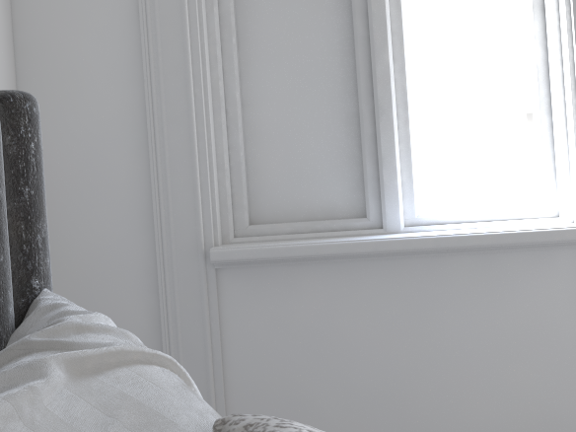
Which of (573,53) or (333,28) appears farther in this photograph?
(333,28)

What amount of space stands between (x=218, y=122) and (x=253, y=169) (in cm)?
19

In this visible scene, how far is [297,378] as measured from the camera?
2628mm

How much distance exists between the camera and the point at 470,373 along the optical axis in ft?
8.53

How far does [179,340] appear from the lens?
2619 mm

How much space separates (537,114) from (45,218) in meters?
1.77

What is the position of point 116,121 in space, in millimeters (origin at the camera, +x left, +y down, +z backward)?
(520, -286, -2623)

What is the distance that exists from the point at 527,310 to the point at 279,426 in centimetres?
176

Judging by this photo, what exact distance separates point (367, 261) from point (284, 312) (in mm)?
288

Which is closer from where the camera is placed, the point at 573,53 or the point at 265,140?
the point at 573,53

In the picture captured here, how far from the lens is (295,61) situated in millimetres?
2738

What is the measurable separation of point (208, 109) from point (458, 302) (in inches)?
36.5

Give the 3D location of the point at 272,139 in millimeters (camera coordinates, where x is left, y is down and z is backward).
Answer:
(49, -241, -2753)

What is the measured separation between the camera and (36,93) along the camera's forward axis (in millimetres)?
2633

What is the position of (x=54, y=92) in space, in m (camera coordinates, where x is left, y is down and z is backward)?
(0.71, -0.38, -2.63)

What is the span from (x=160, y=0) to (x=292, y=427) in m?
1.88

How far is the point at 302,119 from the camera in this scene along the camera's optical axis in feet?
9.01

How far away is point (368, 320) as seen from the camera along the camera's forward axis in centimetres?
261

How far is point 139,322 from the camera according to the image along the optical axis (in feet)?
8.68

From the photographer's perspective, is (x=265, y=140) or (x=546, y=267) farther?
(x=265, y=140)

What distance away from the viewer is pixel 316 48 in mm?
2732
